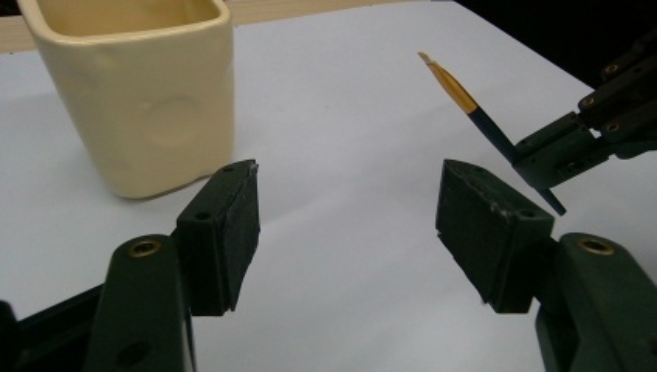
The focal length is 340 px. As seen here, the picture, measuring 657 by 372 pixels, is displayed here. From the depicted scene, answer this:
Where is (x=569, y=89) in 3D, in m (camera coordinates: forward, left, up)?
(0.439, -0.318, 0.128)

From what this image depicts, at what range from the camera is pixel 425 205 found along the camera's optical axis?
0.861ft

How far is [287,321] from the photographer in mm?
187

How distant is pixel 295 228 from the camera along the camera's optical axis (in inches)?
8.89

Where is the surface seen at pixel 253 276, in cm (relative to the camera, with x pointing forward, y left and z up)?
(20.0, 4.4, -5.4)

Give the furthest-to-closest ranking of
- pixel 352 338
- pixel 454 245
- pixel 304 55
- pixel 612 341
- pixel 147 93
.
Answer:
pixel 304 55 → pixel 352 338 → pixel 147 93 → pixel 454 245 → pixel 612 341

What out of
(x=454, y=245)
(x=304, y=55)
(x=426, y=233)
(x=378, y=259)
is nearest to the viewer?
(x=454, y=245)

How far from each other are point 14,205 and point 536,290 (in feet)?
0.864

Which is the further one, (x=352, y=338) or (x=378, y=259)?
(x=378, y=259)

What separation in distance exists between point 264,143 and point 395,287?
0.147 meters

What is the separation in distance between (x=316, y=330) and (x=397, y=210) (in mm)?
108

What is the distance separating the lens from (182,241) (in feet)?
0.238

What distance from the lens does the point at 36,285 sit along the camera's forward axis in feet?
0.568

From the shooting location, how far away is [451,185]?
9.8cm

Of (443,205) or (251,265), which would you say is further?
(251,265)

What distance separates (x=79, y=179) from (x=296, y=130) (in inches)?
6.19

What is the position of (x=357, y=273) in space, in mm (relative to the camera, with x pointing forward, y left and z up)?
(214, -18, -56)

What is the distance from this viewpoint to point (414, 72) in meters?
0.385

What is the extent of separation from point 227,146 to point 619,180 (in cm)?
37.8

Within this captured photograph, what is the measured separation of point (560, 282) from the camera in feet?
0.223

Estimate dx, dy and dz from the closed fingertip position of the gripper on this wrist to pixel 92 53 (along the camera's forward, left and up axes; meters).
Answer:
(0.026, 0.099, 0.049)

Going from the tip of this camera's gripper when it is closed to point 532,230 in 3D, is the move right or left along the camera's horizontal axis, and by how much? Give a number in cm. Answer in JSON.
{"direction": "right", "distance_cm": 4.0}

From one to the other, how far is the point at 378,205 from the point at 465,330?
0.100 metres

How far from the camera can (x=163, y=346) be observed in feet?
0.162

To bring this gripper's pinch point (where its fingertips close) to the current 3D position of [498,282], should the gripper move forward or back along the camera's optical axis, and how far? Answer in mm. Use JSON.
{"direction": "back", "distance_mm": 28}

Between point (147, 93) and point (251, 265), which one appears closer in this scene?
point (147, 93)

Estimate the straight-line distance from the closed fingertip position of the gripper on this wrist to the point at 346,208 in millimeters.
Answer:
140
